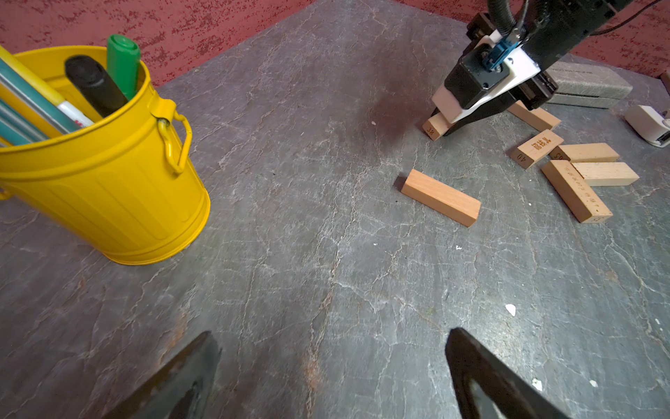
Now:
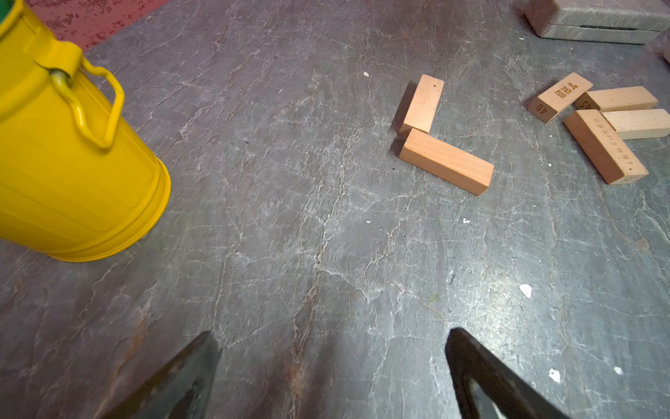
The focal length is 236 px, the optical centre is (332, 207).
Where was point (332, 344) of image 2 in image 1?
[344, 346]
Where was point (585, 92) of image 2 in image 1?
[557, 146]
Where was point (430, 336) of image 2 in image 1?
[428, 344]
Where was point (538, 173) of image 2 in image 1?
[520, 210]
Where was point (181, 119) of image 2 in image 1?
[220, 153]
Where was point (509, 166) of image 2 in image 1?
[495, 204]
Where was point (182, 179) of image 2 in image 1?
[219, 202]
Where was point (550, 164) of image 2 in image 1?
[530, 204]
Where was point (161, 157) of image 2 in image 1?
[203, 183]
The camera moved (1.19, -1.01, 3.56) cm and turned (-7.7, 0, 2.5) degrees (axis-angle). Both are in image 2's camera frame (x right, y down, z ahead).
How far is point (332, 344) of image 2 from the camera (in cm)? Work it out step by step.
Match in image 1: (344, 346)
Lens distortion: small, but non-square pixels can throw off triangulation
Estimated depth ≈ 15.0 cm
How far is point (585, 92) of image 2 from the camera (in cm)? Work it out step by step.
Match in image 1: (557, 146)
Lens distortion: small, but non-square pixels can throw off triangulation
Estimated depth ≈ 25.4 cm
